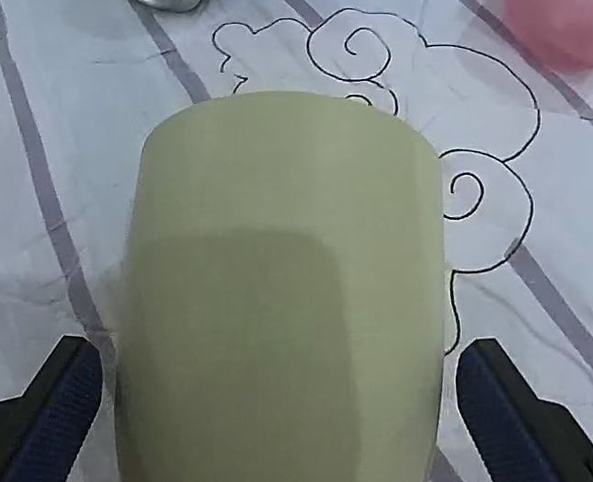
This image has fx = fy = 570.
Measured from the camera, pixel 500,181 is 185 millimetres away.
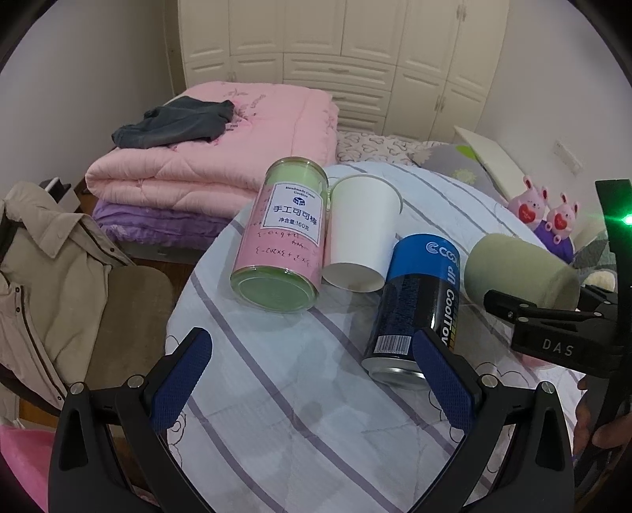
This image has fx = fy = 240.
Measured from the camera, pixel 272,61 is 1283 millimetres away.
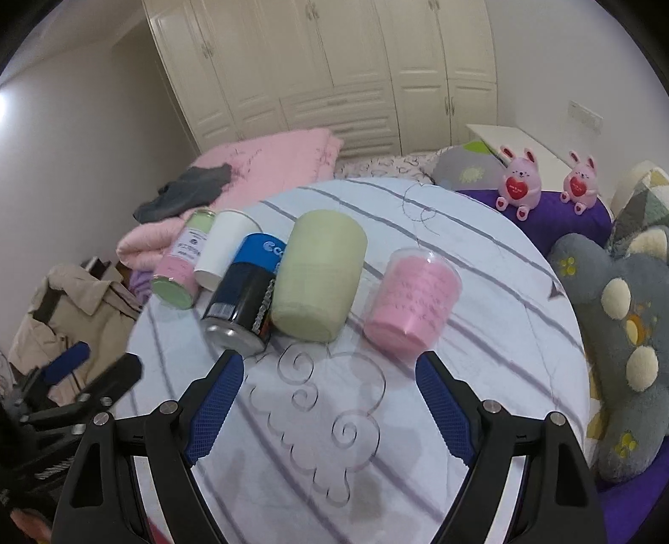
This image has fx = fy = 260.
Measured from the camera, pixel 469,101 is 1390 millimetres away.
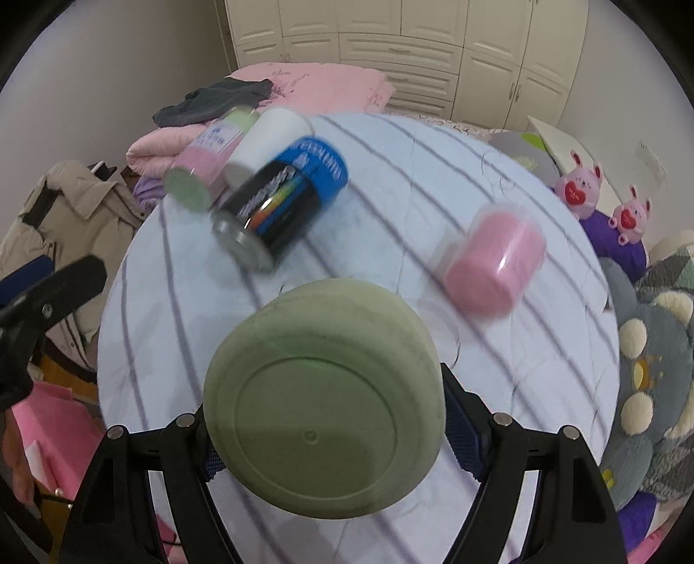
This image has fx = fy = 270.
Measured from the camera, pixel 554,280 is 192 millimetres away.
